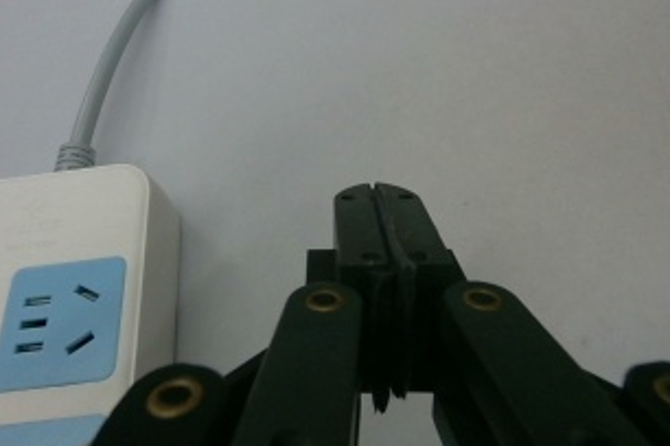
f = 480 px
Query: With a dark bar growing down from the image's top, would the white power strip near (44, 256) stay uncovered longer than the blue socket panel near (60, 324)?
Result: no
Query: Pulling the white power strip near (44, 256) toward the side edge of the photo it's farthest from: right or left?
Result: right
